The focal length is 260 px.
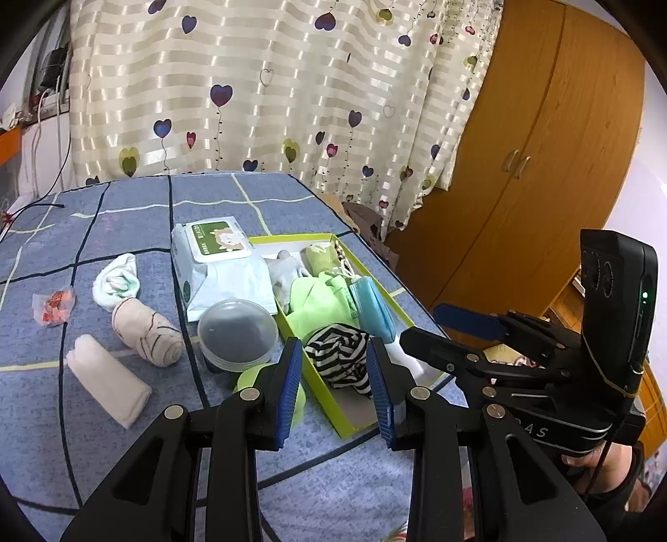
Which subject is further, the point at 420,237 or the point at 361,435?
the point at 420,237

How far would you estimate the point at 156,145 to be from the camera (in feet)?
1.43

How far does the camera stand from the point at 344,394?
0.811 ft

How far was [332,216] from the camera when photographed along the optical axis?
20.93 inches

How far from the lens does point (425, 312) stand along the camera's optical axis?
390 mm

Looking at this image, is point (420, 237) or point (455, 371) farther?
point (420, 237)

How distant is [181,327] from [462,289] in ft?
3.42

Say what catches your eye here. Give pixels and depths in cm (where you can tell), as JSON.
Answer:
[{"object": "small orange wrapper", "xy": [52, 307]}, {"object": "yellow-green box", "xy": [292, 238], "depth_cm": 38.9}, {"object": "black-and-white striped sock", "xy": [340, 363], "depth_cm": 23.1}, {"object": "wooden wardrobe", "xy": [542, 167]}, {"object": "white-green sock", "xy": [117, 284], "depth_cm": 19.8}, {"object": "beige rolled sock", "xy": [146, 334], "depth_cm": 18.1}]

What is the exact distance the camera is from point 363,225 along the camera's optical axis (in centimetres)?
98.6

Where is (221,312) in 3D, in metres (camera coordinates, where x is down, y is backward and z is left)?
(0.029, -0.211, 0.097)

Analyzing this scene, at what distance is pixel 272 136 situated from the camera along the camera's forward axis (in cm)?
64.8

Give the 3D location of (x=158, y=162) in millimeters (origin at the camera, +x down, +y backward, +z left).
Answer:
(-283, -469, 418)

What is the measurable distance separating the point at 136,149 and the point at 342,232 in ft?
1.75

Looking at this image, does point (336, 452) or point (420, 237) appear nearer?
point (336, 452)

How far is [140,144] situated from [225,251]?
46.9 cm

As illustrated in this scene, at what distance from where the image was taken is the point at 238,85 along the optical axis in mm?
486

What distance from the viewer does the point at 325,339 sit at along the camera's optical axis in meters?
0.25

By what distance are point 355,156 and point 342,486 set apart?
0.97 meters
